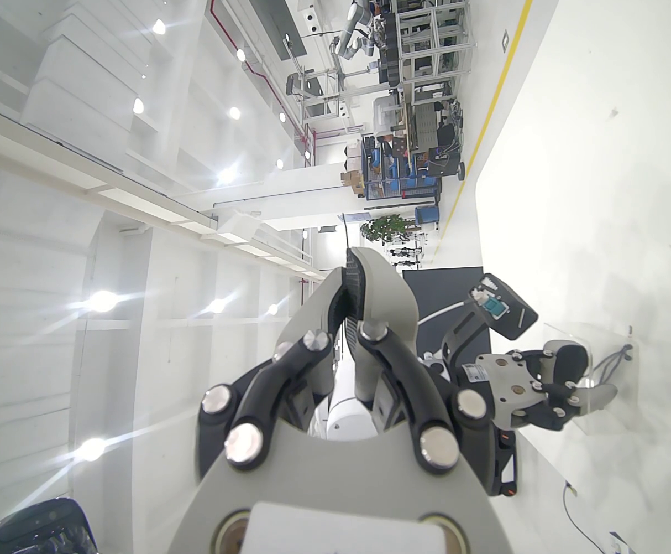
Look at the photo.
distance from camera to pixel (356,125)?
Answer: 554.8 centimetres
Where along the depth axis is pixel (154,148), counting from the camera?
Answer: 310.5 centimetres
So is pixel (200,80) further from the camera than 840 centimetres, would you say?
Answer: nope
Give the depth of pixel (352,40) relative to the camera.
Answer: 328.2 centimetres
